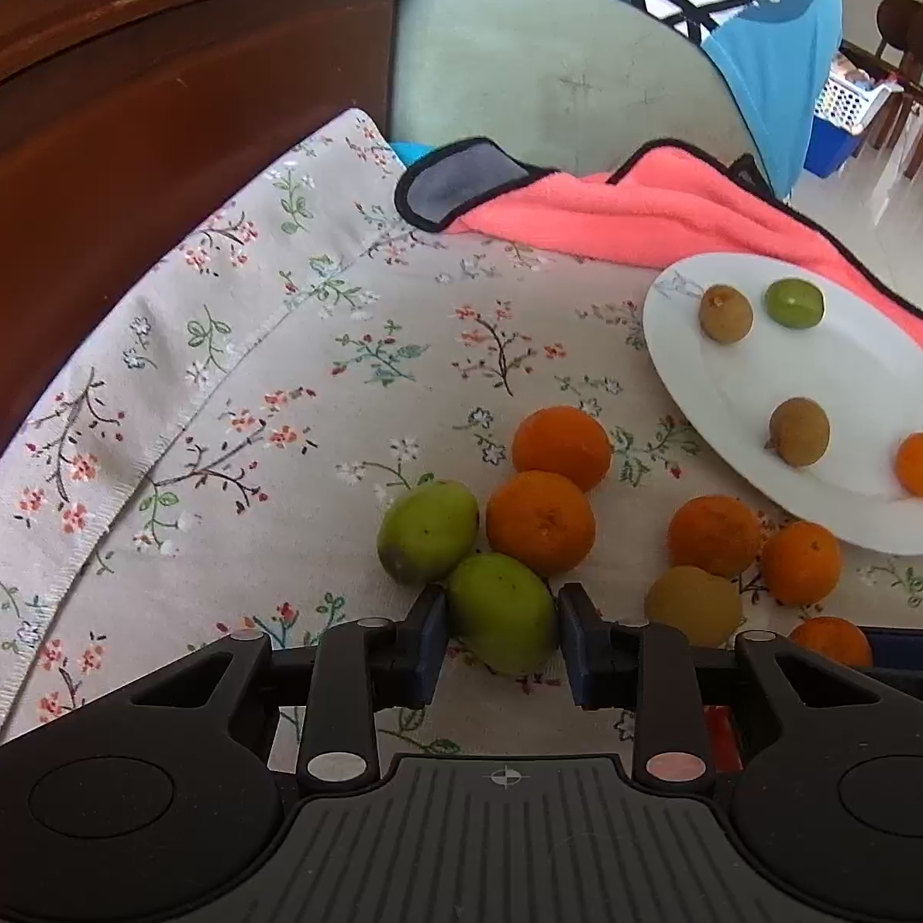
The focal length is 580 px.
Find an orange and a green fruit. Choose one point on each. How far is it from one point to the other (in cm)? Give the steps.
Orange: at (540, 522), depth ~ 17.1 cm
Green fruit: at (504, 611), depth ~ 14.4 cm
Gap in the image plane ~ 2.3 cm
Depth gap = 17.1 - 14.4 = 2.7 cm
Straight-line distance = sqrt(gap in the image plane**2 + depth gap**2) = sqrt(2.3**2 + 2.7**2) = 3.5 cm
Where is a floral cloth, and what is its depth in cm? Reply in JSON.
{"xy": [213, 404], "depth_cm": 21.3}
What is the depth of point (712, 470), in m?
0.22
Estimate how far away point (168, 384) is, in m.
0.20
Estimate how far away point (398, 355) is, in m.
0.24
